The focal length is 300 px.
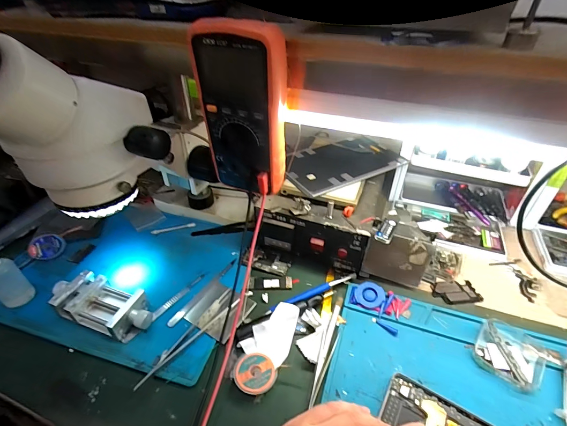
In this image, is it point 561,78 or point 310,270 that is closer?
point 561,78

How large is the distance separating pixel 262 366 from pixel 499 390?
0.253m

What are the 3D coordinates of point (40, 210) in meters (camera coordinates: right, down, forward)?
(-0.433, -0.005, 0.541)

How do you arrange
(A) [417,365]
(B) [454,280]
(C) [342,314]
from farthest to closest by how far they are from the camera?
1. (B) [454,280]
2. (C) [342,314]
3. (A) [417,365]

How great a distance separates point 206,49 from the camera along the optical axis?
0.912ft

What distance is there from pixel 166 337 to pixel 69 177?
0.697ft

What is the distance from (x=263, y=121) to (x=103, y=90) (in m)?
0.146

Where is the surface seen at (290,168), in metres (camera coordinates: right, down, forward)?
(0.011, -0.069, 0.473)

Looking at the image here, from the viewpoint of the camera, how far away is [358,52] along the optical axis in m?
0.284

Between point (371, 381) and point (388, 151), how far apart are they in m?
0.362

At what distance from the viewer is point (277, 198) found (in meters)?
0.449

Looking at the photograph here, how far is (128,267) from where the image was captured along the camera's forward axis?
46.3cm

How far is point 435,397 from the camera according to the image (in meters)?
0.313

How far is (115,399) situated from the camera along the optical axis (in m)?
0.318

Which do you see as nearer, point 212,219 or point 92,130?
point 92,130

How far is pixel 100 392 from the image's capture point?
32.5cm

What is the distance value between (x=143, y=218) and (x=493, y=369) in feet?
1.784

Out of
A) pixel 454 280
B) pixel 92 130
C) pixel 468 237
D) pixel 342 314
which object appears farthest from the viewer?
pixel 468 237

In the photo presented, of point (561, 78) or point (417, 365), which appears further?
point (417, 365)

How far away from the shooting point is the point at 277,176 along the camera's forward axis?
356 mm

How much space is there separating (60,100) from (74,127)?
0.028m

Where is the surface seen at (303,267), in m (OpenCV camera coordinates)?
(0.029, 0.083, 0.457)

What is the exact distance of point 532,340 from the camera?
1.182 ft
